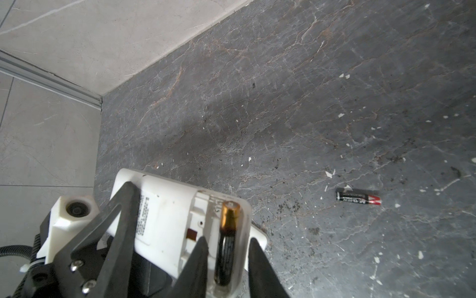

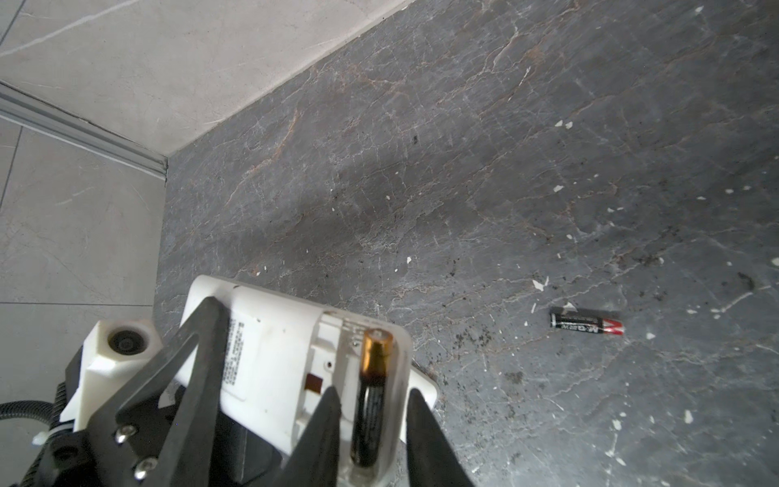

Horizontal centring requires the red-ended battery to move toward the left.
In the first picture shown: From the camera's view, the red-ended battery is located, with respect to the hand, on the right.
